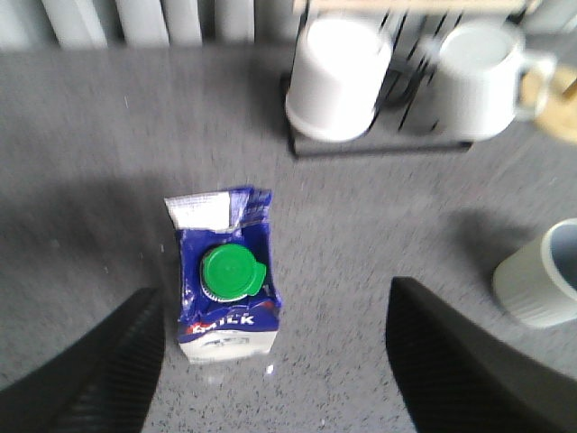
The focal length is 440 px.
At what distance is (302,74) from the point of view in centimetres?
40.7

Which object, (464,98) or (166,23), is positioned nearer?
(464,98)

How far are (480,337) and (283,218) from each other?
406 millimetres

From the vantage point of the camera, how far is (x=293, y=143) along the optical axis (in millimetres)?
526

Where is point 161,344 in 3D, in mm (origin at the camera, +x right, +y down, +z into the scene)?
(-31, 36, 110)

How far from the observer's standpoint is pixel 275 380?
410 millimetres

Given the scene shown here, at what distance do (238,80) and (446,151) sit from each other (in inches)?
10.99

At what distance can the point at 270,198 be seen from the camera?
0.273 meters

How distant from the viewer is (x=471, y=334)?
0.084 meters

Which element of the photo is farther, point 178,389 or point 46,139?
point 46,139

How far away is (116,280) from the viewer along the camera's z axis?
435 mm

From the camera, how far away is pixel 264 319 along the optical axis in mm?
306

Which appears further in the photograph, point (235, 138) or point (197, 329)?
point (235, 138)

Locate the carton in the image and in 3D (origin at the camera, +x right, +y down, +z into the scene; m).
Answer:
[226,275], at (-0.035, 0.045, 0.252)

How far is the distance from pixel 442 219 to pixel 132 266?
341 millimetres

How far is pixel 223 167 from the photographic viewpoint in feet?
1.665

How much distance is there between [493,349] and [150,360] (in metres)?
0.072

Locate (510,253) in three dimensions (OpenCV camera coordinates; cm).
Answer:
(24.8, 6.4, 49.8)
